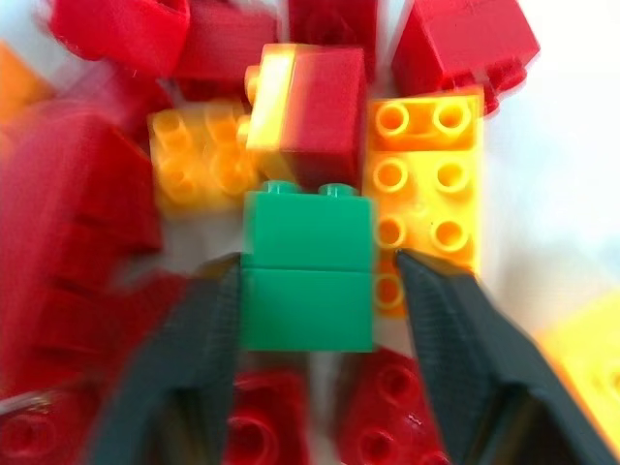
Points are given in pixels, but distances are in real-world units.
direct distance the spot at pixel <484, 31>–the spot at pixel <482, 73>	1.2cm
the green block at <307, 275> depth estimate	9.2cm
